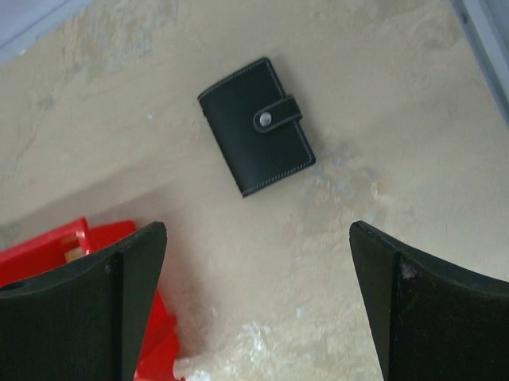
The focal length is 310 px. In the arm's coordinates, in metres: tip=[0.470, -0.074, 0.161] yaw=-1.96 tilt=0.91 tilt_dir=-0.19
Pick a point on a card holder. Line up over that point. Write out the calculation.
Card holder: pixel (253, 118)
Going straight down, the gripper lands at: (299, 210)
Gap right in the image ≈ -0.035 m
Gap up in the image ≈ 0.081 m
Image right, in the arm's axes = (cos(yaw), sin(yaw)) = (cos(-1.96), sin(-1.96)) = (-0.379, -0.925)
Image up, in the arm's axes = (-sin(yaw), cos(yaw)) = (0.925, -0.379)
Move = gap right × image right + gap up × image up = -0.035 × (-0.379, -0.925) + 0.081 × (0.925, -0.379) = (0.088, 0.002) m
New position = tip + move = (0.470, -0.074) + (0.088, 0.002) = (0.558, -0.072) m
Length of the move = √(0.088² + 0.002²) = 0.088 m
Already lined up (within 0.02 m)? 0.088 ≥ 0.02, so no
